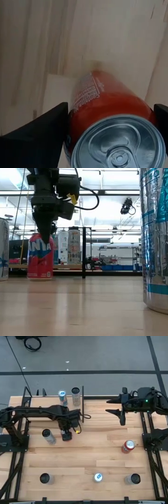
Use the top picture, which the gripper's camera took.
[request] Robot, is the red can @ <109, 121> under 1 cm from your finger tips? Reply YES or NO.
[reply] NO.
